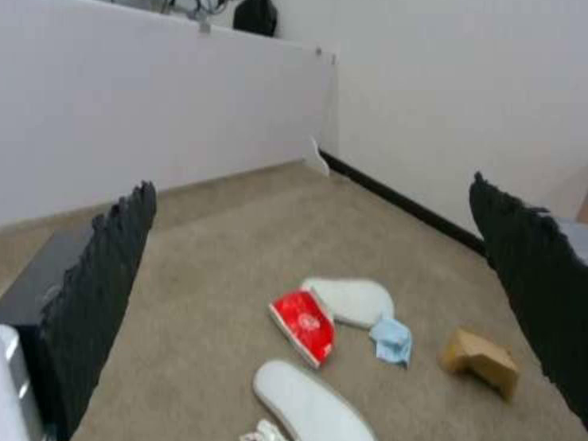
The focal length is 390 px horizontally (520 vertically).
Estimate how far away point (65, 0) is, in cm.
84.0
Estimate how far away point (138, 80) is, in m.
1.038
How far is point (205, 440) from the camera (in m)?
0.618
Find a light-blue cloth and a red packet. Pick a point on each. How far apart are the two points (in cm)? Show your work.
Light-blue cloth: pixel (393, 338), depth: about 91.7 cm
Red packet: pixel (300, 314), depth: about 87.8 cm
Offset in the image plane: about 22.8 cm
Depth offset = 91.7 - 87.8 = 3.9 cm
Distance = sqrt(offset in the image plane^2 + depth offset^2) = sqrt(22.8^2 + 3.9^2) = 23.1 cm
